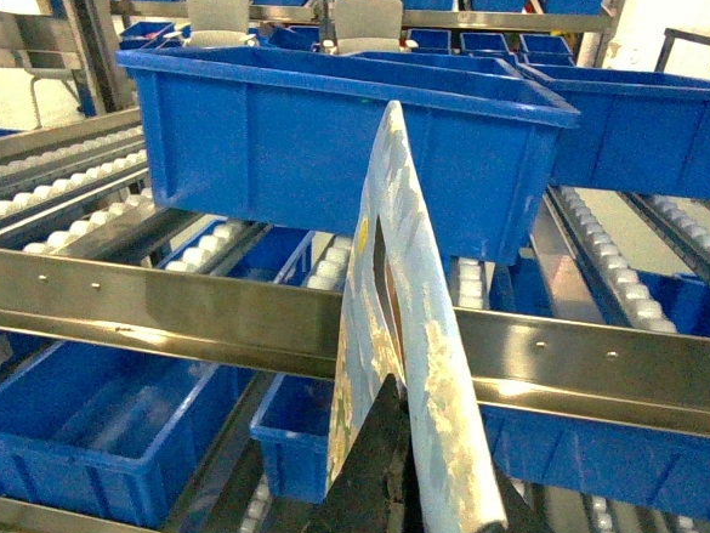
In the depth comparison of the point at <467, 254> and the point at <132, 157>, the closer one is the point at <467, 254>.
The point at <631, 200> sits 33.4 inches from the camera.
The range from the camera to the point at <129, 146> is 42.2 inches.
